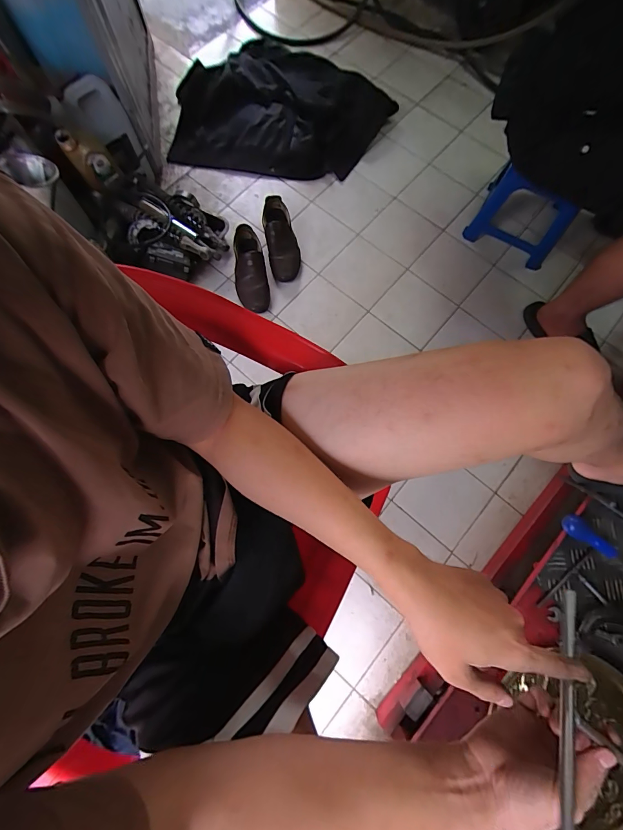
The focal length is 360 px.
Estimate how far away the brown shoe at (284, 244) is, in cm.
114.1
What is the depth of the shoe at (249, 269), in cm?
108.7
